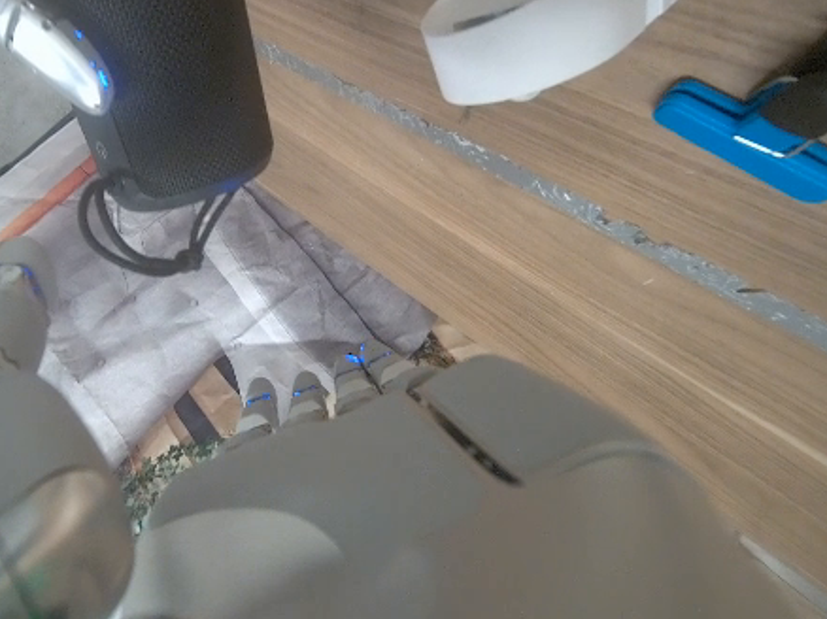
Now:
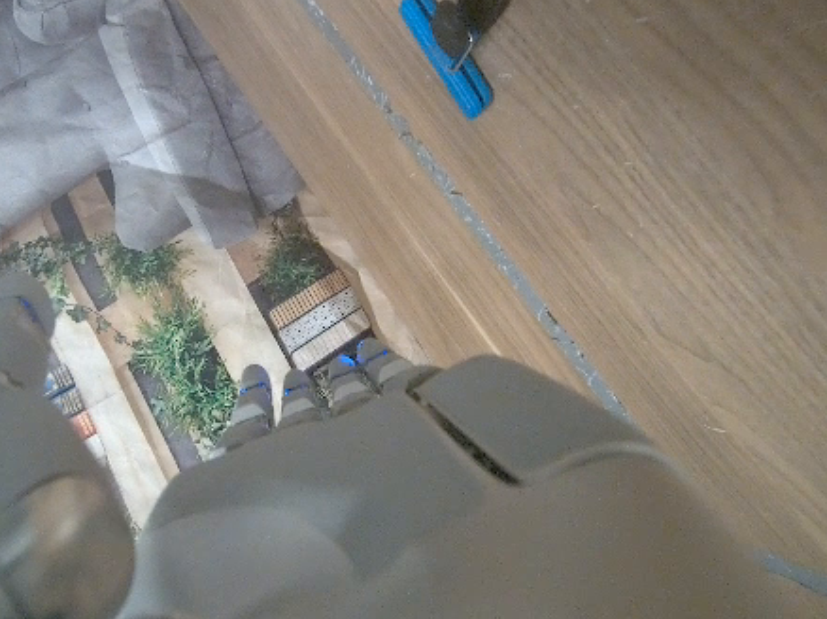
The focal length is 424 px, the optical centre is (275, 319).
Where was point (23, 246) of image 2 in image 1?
[156, 461]
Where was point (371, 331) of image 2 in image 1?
hidden
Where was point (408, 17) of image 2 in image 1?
[677, 116]
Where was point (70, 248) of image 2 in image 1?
[206, 451]
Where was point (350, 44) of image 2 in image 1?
[530, 168]
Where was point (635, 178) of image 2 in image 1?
out of view
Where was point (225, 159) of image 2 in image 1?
[340, 313]
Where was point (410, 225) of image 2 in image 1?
[638, 336]
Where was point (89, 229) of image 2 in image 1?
[220, 424]
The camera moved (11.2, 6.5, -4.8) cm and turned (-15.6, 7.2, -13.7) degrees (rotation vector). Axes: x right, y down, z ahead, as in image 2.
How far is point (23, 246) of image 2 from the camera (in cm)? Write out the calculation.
Same point in image 1: (156, 461)
Lens distortion: small, but non-square pixels can throw off triangulation
Estimated depth ≈ 58.8 cm
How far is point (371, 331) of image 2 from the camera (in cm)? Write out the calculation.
Same point in image 1: hidden, so can't triangulate
Estimated depth ≈ 57.3 cm
